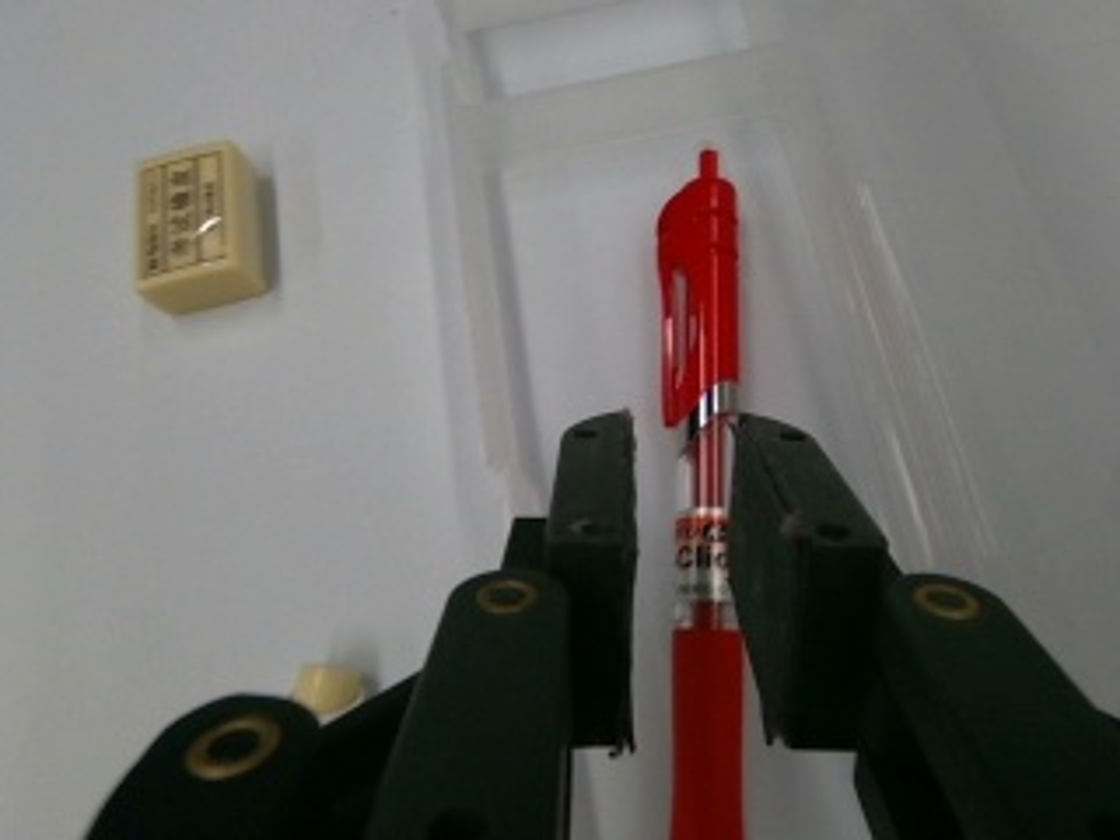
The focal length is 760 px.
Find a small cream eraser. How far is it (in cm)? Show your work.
Location: (201, 271)
Edge pixels: (191, 150), (202, 307)
Size in the image = sqrt((202 - 191)^2 + (307 - 150)^2) = 157 px
True size ≈ 3.4 cm
Distance from the camera = focal length * true size / size in the image = 760 * 3.4 / 157 = 16.5 cm
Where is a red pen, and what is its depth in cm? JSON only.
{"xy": [694, 222], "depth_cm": 13.5}
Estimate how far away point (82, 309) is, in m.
0.167
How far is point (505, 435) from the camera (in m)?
0.147
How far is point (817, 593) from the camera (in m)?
0.070
